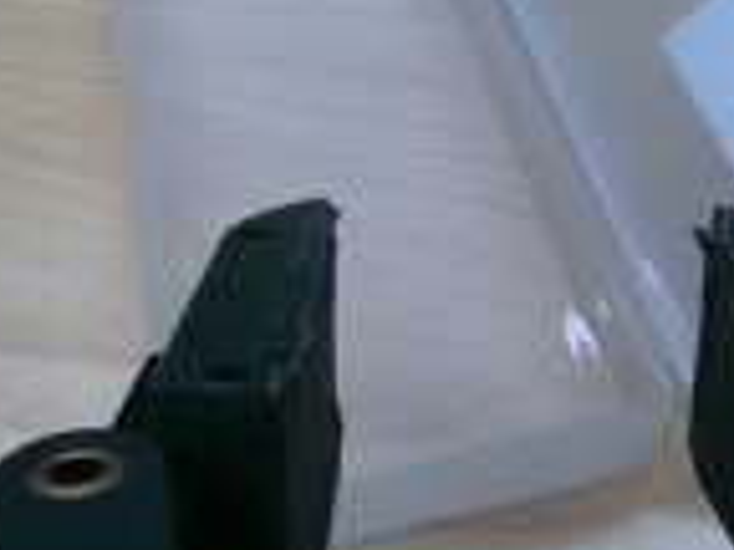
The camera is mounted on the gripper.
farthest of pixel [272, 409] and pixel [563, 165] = pixel [563, 165]
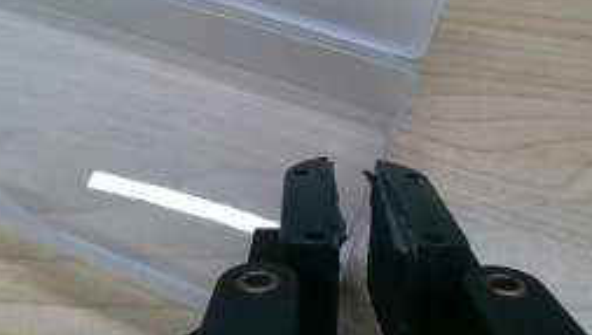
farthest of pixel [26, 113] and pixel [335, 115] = pixel [26, 113]
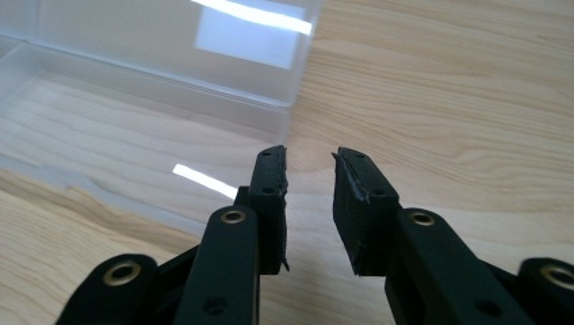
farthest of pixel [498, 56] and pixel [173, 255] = pixel [498, 56]
